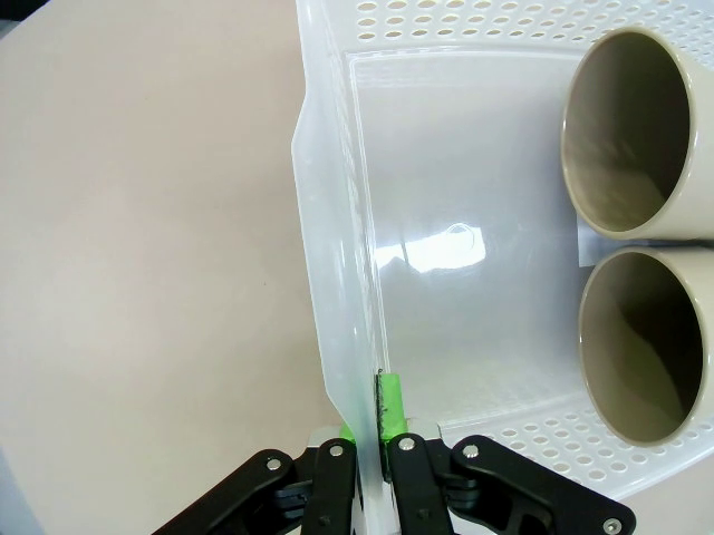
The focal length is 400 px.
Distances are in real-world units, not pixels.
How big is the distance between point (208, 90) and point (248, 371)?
17.0 cm

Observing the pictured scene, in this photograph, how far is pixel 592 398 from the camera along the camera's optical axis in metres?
0.167

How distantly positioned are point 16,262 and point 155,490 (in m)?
0.221

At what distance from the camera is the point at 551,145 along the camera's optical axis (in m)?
0.184

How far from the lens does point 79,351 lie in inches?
9.94

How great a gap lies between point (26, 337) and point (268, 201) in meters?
0.256

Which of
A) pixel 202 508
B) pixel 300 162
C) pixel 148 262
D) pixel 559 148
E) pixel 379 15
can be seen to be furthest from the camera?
pixel 148 262

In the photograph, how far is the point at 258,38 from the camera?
0.200 meters

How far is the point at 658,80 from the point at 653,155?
0.141 feet

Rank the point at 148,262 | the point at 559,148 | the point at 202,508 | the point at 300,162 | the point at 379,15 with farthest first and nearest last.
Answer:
the point at 148,262 > the point at 559,148 > the point at 379,15 > the point at 300,162 > the point at 202,508

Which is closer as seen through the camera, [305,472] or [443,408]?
[305,472]

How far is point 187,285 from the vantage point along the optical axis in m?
0.231

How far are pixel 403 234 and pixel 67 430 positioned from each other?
0.328 metres

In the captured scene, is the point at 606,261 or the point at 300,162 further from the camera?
the point at 606,261

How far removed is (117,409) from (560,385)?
0.996 ft

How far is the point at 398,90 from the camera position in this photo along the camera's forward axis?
18.3 centimetres

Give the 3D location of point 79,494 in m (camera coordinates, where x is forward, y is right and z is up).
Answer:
(0.287, -0.273, -0.218)

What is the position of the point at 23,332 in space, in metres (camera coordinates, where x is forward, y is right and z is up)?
(0.260, -0.285, -0.051)

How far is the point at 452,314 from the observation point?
0.200 meters

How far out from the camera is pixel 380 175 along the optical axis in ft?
0.624

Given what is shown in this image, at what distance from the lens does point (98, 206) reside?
0.757 ft

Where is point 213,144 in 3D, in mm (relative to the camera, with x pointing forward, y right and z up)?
(214, -82, 74)

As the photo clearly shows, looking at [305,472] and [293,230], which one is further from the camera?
[293,230]
